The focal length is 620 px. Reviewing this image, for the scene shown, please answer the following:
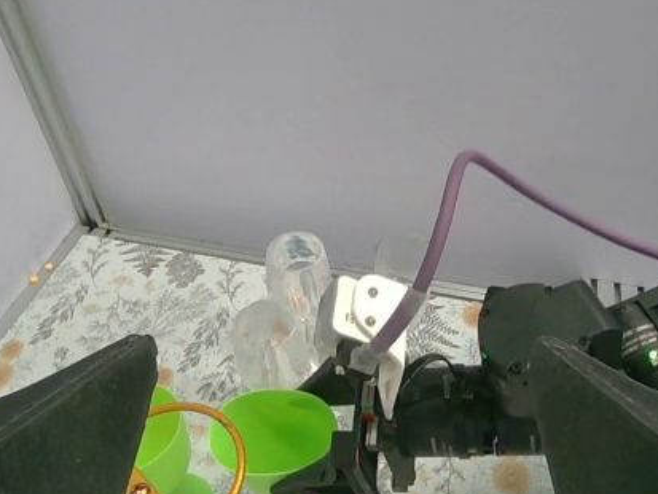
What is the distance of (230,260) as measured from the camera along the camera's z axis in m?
0.876

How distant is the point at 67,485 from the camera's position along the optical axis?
0.104 meters

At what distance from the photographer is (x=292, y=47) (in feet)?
2.289

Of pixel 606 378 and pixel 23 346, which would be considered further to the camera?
pixel 23 346

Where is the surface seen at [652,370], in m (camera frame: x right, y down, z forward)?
(0.183, 0.070, 0.340)

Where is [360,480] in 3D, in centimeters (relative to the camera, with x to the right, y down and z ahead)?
(1.8, 13.2, 34.5)

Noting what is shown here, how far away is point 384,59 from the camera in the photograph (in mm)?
677

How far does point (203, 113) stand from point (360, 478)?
0.570m

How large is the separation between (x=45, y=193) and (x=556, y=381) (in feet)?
2.924

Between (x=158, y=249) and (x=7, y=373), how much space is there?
254 mm

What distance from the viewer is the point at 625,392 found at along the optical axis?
103 millimetres

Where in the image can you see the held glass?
(268, 437)

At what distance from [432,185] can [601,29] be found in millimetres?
262

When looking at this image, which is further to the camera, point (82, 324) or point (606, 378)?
point (82, 324)

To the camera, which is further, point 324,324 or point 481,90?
point 481,90

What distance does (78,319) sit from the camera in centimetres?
81.0

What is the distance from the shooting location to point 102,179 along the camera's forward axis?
3.062 ft

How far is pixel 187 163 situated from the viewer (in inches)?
33.90
